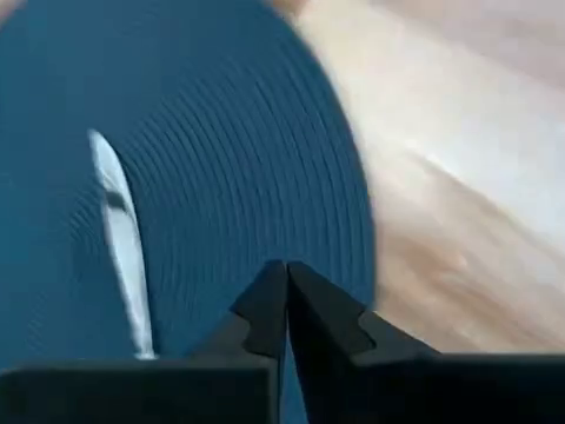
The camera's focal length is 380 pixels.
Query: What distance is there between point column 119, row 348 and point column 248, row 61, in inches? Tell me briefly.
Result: Around 6.5 in.
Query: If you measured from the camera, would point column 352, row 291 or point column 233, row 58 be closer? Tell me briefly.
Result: Point column 352, row 291 is nearer.
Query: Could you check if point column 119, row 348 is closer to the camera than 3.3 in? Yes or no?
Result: no
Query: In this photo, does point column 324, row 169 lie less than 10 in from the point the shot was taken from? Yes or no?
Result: yes
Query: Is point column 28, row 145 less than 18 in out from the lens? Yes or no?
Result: yes
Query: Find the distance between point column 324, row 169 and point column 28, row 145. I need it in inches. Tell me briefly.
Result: Close to 7.8 in.
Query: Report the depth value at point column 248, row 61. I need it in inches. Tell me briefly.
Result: It's about 7.2 in away.
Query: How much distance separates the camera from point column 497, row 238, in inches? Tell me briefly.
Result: Looks like 5.7 in.
